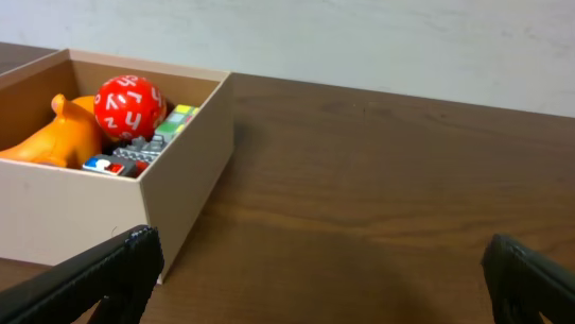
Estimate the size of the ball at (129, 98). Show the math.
Real size ~ 5.9 cm
Edges: (128, 138), (131, 76)
Apparent size = sqrt((131 - 128)**2 + (138 - 76)**2) = 62 px
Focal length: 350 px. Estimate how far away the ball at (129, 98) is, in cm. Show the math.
Depth = focal length * real size / apparent size = 350 * 5.9 / 62 = 33.3 cm
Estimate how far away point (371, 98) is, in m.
0.594
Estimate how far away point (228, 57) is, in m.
0.605
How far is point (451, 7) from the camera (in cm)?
54.1
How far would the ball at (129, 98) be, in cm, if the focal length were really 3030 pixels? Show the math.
Depth = focal length * real size / apparent size = 3030 * 5.9 / 62 = 288.3 cm
